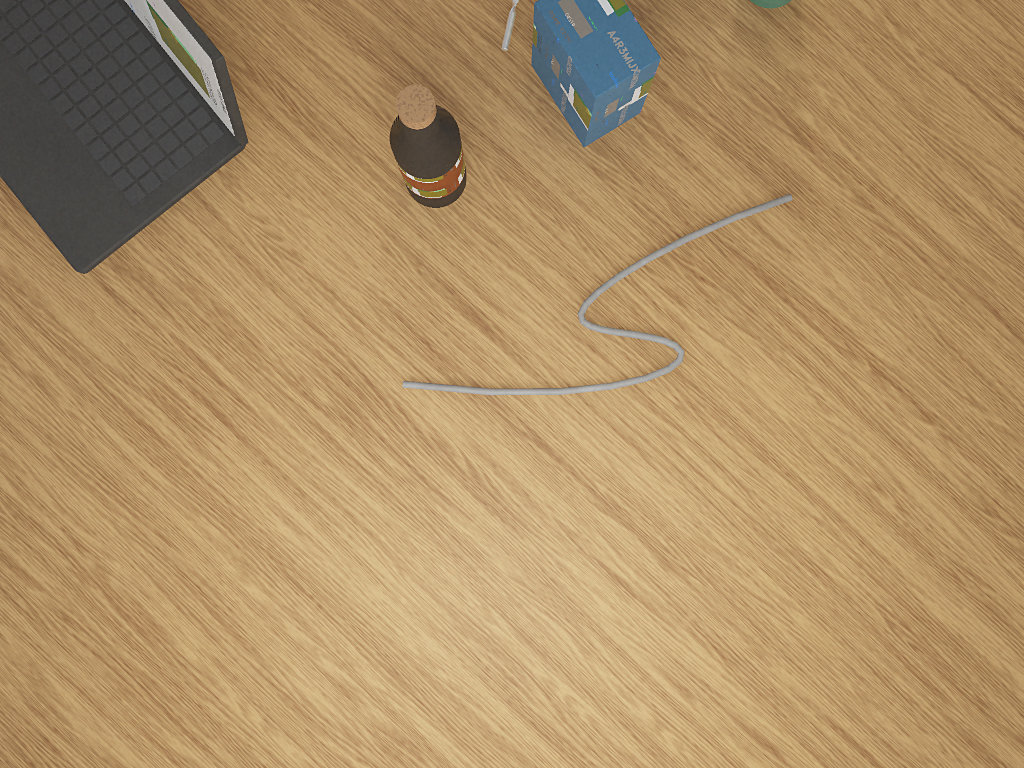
1. Find the depth of the box seen at (x=592, y=62). Use cm. Format: JSON
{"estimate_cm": 93.7}
2. What's the range from the camera to the bottle seen at (x=427, y=148) (cm)? Format: JSON
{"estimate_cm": 91.6}
3. Find out if pixel (x=179, y=187) is farther than 80 centimetres from the camera
Format: JSON
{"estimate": true}
